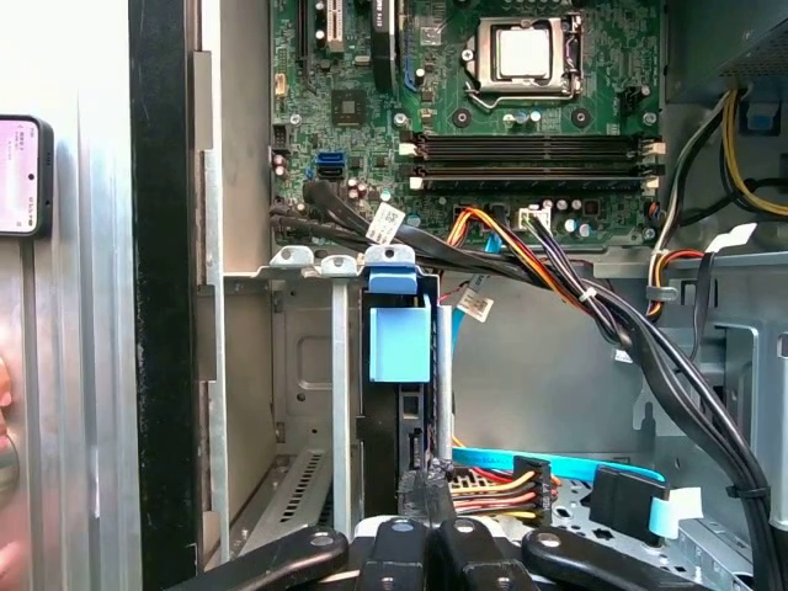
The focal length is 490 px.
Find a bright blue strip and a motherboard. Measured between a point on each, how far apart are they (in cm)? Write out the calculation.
Bright blue strip: pixel (575, 468), depth ≈ 19.3 cm
Motherboard: pixel (434, 107), depth ≈ 30.7 cm
Gap across the image ≈ 19.5 cm
Depth gap = 30.7 − 19.3 = 11.4 cm
Straight-line distance = √(gap across the image² + depth gap²) = √(19.5² + 11.4²) = 22.6 cm
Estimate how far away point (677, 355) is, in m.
0.233
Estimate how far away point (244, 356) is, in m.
0.264
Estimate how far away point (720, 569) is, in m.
0.204
